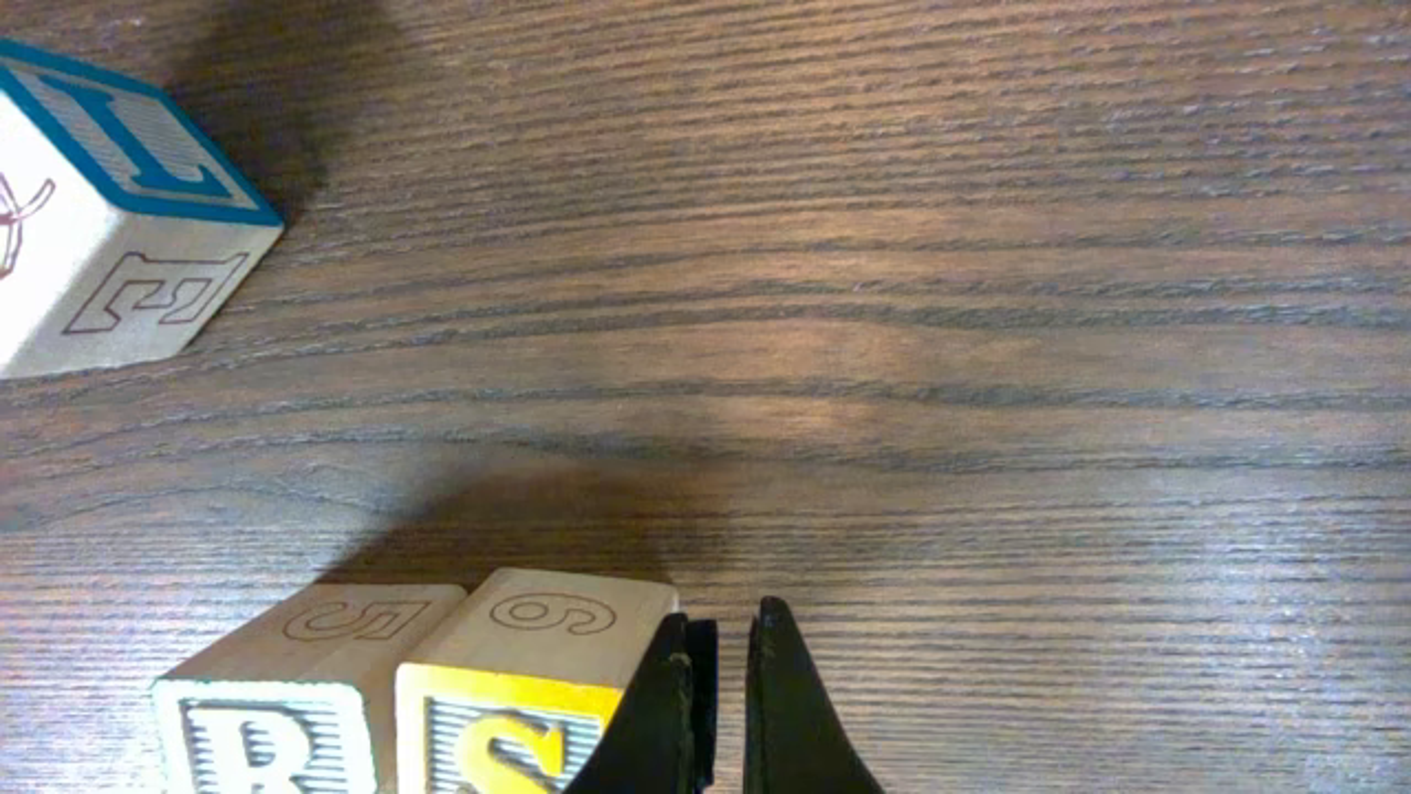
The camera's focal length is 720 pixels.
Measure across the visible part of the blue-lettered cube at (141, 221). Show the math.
Physical span: about 4.1 cm
Endpoints: (141, 84), (141, 360)
Span in pixels = 360 - 84 = 276 px
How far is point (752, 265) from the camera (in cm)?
10.5
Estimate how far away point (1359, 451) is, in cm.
9.8
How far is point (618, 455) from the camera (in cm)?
11.2
